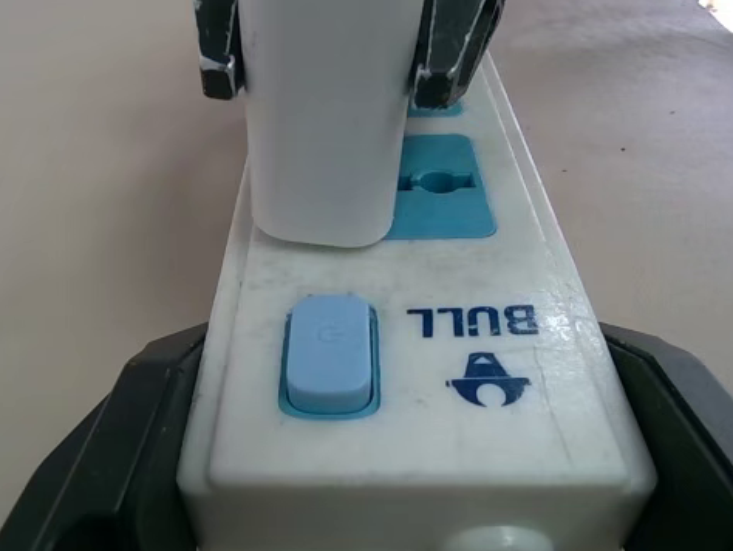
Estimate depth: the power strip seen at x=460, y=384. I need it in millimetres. Roughly 81 millimetres
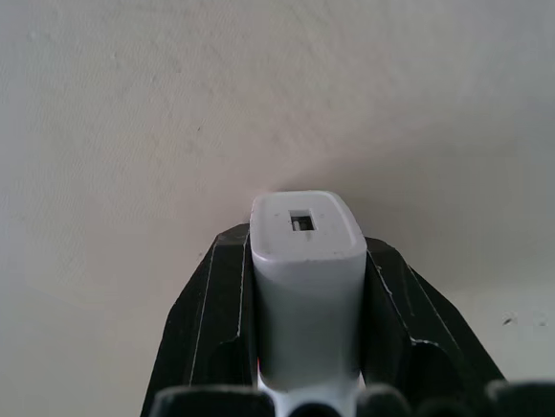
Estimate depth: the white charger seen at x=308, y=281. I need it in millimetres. Roughly 70 millimetres
